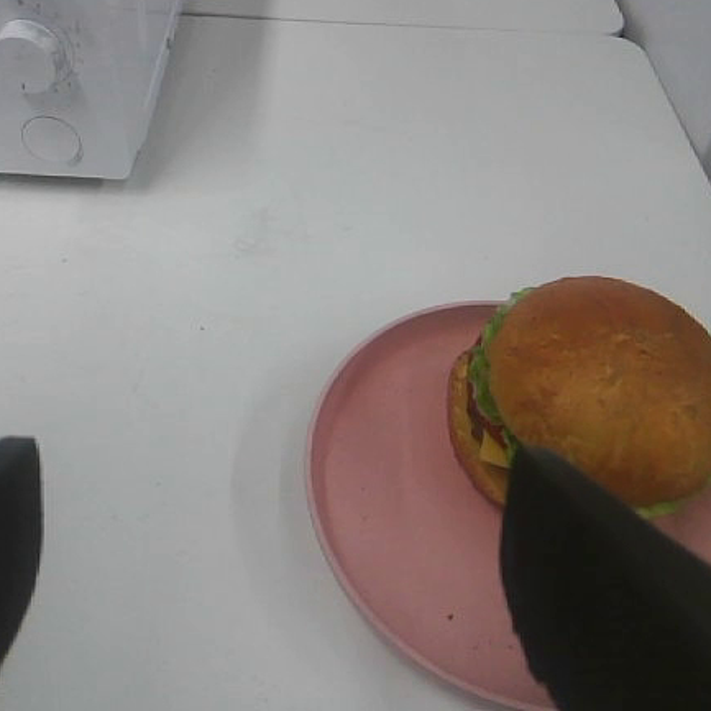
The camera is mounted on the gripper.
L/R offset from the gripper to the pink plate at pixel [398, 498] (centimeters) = right 6.0
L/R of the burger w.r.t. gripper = right
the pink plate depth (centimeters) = 38.7
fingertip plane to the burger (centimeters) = 18.2
